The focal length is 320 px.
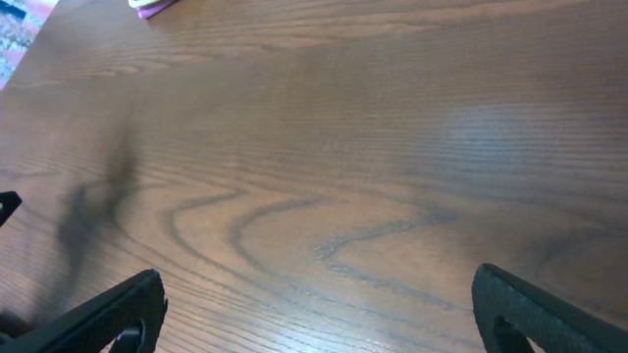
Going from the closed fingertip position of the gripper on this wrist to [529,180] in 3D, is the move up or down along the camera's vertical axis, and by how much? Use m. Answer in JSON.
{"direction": "up", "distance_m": 0.031}

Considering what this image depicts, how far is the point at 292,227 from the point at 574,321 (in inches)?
8.97

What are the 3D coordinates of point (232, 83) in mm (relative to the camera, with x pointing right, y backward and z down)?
(-97, -390, -112)

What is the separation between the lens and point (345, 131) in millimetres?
294

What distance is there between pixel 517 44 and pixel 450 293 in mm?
205

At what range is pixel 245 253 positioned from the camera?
290 millimetres

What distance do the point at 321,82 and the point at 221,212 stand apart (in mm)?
167

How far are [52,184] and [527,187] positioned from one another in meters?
0.60

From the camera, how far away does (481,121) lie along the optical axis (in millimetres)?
246

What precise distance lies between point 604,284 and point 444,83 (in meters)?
0.17

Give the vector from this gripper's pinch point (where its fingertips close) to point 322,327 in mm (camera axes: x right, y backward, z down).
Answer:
(9, -142, 80)

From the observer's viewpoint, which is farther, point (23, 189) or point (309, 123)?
point (23, 189)

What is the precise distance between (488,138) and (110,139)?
0.48 m

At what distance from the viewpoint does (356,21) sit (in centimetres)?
34.2

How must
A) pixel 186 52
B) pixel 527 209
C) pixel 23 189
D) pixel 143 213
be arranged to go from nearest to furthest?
pixel 527 209 → pixel 143 213 → pixel 186 52 → pixel 23 189

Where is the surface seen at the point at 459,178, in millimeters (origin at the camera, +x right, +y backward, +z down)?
(111, -237, 3)

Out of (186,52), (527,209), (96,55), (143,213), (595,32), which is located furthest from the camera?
(96,55)

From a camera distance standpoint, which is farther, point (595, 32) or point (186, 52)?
point (186, 52)

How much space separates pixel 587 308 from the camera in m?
0.18

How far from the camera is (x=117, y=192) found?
0.40m

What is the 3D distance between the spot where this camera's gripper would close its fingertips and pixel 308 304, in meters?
0.17

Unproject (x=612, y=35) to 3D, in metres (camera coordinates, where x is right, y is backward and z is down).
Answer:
(0.219, -0.230, -0.101)

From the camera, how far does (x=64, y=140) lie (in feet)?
1.69

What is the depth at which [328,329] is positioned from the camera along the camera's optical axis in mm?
235

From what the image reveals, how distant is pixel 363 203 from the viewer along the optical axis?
261 millimetres

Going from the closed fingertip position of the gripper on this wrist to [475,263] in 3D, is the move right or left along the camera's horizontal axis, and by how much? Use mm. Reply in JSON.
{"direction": "right", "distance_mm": 110}

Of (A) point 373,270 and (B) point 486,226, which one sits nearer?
(B) point 486,226
